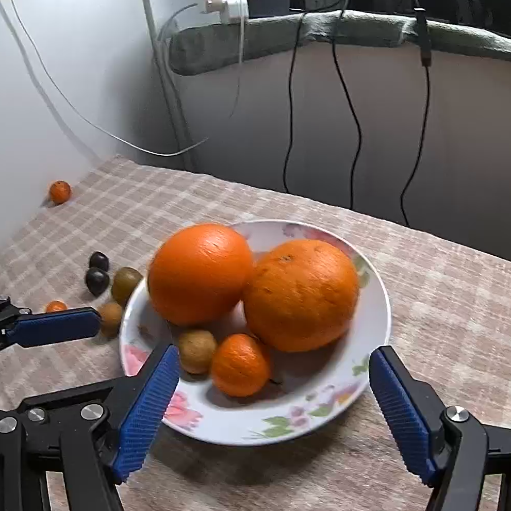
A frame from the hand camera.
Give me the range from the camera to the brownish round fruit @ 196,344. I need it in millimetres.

189 mm

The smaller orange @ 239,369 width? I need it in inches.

1.3 in

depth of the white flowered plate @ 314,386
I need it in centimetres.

17.3 cm

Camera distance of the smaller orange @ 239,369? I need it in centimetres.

16.6 cm

